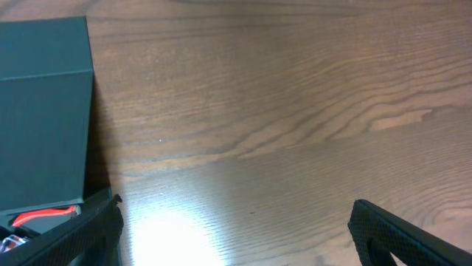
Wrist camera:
How far away from the viewer does the container located at (44, 111) sit?
Looks like 12.2 inches.
What lateral offset do the fingertips have to make up to be aligned with the container located at (44, 111)?
Should be 9.8 inches to the left.
